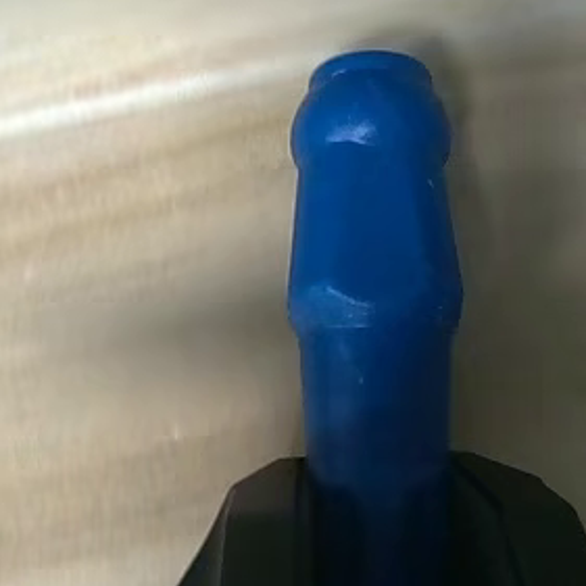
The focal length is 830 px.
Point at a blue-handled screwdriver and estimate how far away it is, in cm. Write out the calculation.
Position in the image: (372, 447)
Endpoints: (305, 447), (447, 447)
Apparent size = 447 - 305 = 142 px
Physical size ≈ 1.5 cm
Depth = focal length × physical size / apparent size = 830 × 1.5 / 142 = 8.8 cm
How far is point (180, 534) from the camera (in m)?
0.11
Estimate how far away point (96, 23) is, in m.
0.11
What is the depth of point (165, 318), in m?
0.11
